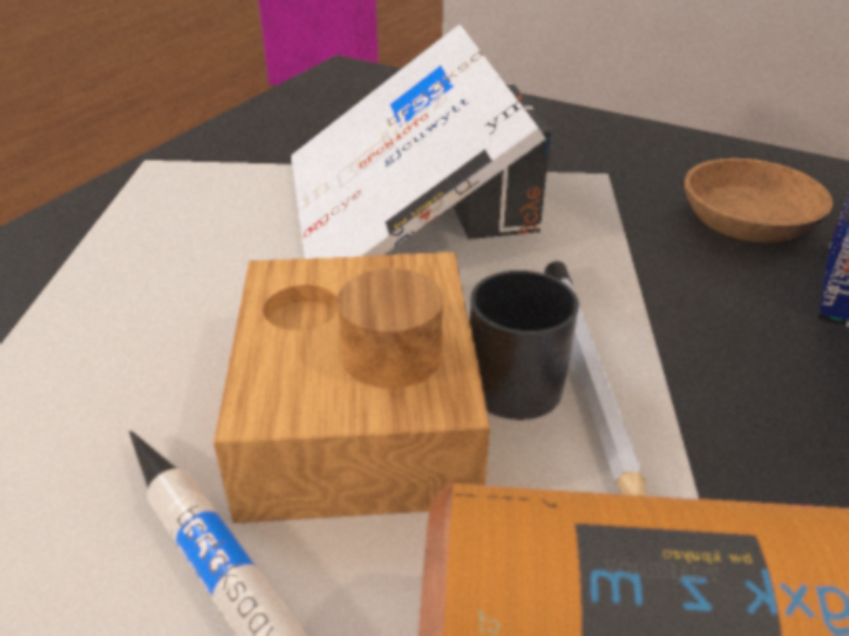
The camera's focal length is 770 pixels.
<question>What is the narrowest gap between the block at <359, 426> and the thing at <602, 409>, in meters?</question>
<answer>0.043</answer>
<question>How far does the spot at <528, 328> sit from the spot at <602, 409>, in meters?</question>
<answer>0.045</answer>
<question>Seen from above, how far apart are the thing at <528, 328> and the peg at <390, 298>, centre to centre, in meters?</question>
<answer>0.052</answer>
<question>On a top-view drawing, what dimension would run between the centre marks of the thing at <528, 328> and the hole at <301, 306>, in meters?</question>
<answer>0.078</answer>
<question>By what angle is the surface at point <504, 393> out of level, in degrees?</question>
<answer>88</answer>
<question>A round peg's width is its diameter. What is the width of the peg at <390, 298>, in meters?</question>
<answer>0.033</answer>
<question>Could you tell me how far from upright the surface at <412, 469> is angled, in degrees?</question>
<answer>0</answer>
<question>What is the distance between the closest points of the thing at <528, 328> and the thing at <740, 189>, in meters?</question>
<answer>0.134</answer>
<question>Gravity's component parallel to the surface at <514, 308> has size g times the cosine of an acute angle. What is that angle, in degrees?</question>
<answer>1</answer>
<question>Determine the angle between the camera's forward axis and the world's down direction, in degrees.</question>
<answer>52</answer>
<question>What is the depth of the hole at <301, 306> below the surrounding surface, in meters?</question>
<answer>0.007</answer>
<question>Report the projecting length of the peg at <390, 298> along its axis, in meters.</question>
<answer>0.023</answer>
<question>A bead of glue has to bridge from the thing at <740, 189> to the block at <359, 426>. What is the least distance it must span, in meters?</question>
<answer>0.148</answer>
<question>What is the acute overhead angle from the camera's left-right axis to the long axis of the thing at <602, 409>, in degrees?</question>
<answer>86</answer>
